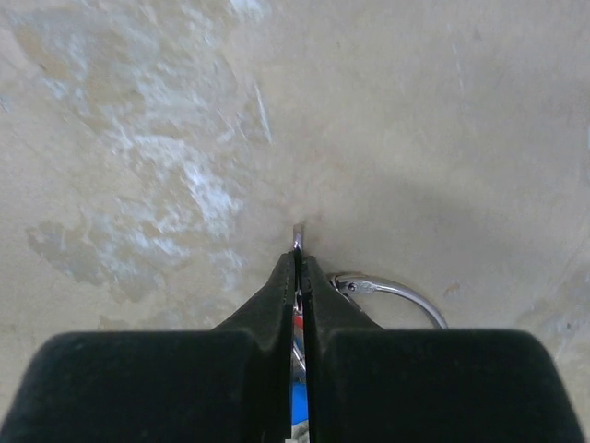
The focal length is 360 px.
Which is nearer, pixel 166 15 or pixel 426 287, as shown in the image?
pixel 166 15

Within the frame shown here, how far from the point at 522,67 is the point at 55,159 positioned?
176 mm

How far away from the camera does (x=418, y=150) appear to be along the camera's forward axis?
0.13 meters

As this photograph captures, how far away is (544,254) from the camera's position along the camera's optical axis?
0.466ft

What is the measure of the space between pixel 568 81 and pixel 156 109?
0.470 ft

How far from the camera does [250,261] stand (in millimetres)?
155

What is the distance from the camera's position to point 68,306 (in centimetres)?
17.2

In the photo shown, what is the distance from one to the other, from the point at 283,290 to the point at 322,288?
11 millimetres

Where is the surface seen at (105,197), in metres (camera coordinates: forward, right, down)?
(0.149, -0.081, -0.012)

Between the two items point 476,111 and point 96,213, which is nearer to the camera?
point 476,111

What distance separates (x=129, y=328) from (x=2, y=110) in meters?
0.11

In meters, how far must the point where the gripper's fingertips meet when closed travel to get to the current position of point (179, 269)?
0.05

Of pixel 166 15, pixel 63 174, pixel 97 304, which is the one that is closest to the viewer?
pixel 166 15

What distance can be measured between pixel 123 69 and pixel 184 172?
0.04 meters

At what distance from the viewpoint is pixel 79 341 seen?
0.03 meters

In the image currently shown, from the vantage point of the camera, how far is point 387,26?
117 mm

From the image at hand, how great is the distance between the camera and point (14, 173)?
14.9 centimetres

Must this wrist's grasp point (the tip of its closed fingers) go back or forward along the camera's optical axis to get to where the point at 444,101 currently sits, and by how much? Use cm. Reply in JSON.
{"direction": "back", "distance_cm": 2.5}

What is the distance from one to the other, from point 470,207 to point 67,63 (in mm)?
159

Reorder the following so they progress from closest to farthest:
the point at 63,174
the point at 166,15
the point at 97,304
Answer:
the point at 166,15 → the point at 63,174 → the point at 97,304

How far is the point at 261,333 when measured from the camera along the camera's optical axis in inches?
2.90

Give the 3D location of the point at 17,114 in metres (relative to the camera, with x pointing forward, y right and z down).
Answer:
(0.139, -0.110, -0.043)

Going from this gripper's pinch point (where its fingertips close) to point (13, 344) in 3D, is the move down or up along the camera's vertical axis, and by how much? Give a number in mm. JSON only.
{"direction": "down", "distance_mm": 45}

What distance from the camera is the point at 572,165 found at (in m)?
0.13

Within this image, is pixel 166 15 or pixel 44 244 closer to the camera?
pixel 166 15

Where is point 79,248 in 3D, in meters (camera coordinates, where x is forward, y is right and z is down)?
(0.159, -0.098, 0.010)

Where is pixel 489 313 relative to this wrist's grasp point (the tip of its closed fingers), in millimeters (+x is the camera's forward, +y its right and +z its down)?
(5, 82, 22)
